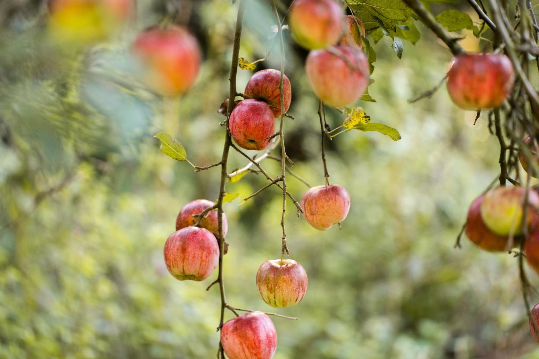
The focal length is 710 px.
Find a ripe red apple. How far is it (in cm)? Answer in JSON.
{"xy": [480, 80], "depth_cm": 72.2}
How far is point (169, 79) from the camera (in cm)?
70.8
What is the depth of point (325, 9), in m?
0.731
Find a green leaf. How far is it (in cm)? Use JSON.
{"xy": [379, 129], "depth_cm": 100.7}
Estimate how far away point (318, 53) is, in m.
0.762
